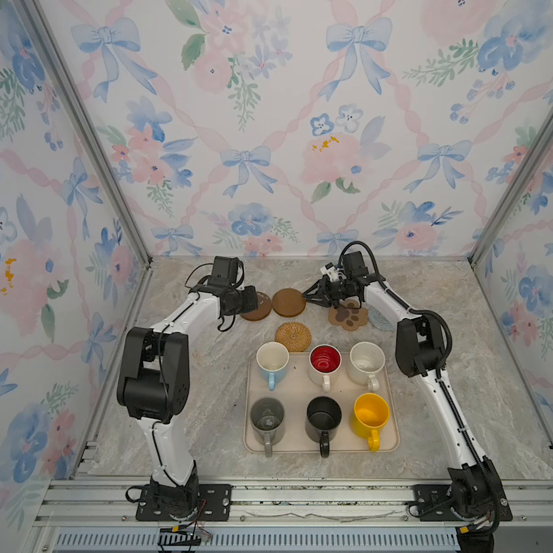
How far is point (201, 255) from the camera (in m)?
1.26
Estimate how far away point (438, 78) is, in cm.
82.3
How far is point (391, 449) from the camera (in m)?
0.82
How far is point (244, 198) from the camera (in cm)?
107.9
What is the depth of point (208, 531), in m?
0.71
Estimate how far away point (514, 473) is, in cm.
79.9
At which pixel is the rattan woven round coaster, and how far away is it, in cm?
(296, 337), 102.2 cm
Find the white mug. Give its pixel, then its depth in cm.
(367, 358), 93.5 cm
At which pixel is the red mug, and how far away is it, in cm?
(325, 360), 94.6 cm
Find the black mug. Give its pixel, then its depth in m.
(322, 420), 0.866 m
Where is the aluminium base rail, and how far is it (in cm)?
(269, 515), 74.2 cm
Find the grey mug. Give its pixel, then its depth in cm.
(267, 417), 84.2 cm
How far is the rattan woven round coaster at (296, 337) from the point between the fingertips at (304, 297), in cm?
14.7
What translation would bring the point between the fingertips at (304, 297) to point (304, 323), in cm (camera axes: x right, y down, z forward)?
-0.1, 7.9, -5.2
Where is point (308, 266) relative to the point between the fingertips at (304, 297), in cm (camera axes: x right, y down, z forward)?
1.7, -10.9, 10.1
